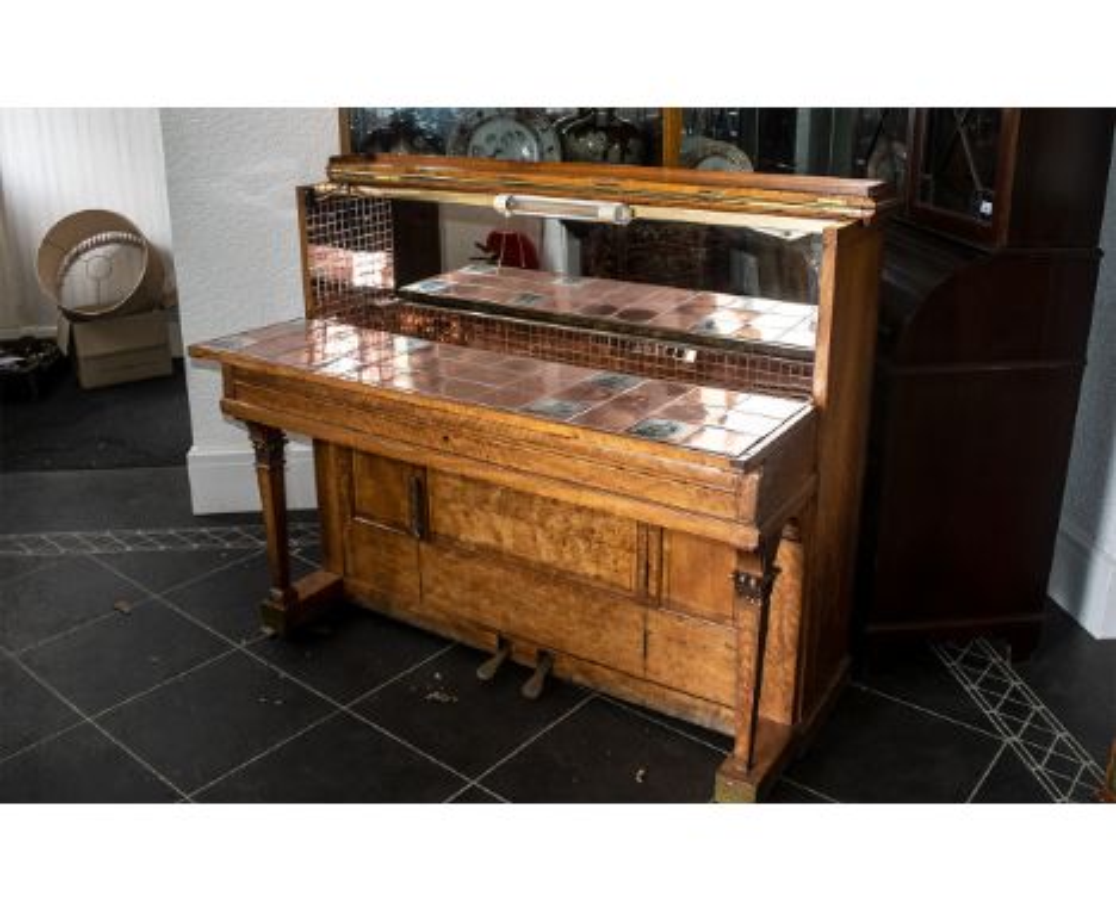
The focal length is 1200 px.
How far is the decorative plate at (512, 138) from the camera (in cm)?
363.5
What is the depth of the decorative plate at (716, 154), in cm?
349.6
